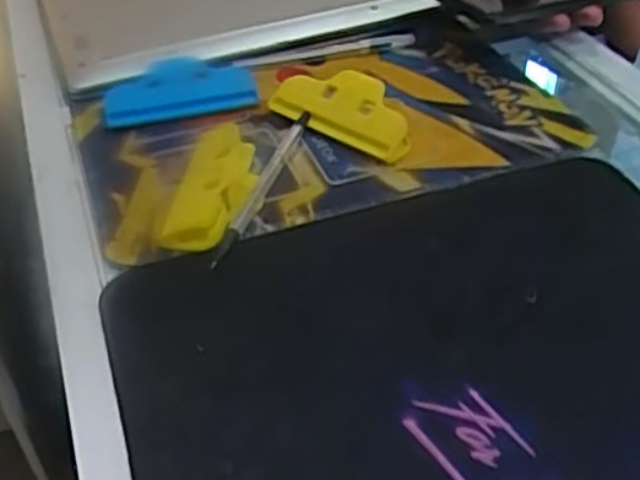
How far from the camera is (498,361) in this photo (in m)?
0.36

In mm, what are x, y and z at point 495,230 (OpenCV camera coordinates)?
(95, -5, 432)

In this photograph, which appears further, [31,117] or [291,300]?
[31,117]

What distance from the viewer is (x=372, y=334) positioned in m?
0.37

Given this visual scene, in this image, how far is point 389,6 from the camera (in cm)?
62.5

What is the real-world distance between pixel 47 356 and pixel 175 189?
2.687ft

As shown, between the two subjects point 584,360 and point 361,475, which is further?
point 584,360

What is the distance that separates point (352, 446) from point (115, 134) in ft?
0.94

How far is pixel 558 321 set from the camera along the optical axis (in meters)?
0.38

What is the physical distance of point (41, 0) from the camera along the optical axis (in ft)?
2.17

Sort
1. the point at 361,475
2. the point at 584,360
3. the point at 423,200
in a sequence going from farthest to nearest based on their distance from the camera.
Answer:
the point at 423,200 → the point at 584,360 → the point at 361,475

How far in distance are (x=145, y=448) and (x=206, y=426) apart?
0.087 ft

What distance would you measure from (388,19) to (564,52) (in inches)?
5.32

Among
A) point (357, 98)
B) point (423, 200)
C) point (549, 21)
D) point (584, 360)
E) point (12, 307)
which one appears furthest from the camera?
point (12, 307)

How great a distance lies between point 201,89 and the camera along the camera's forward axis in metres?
0.54

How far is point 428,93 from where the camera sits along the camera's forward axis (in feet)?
1.83

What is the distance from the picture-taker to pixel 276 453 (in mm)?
323

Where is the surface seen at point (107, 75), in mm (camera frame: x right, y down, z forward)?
(-152, -117, 563)

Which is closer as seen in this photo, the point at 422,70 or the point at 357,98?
the point at 357,98

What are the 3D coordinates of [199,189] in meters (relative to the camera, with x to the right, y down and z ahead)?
(-0.069, -0.029, 0.454)

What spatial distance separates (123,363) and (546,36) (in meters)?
0.39

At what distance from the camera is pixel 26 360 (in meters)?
1.20
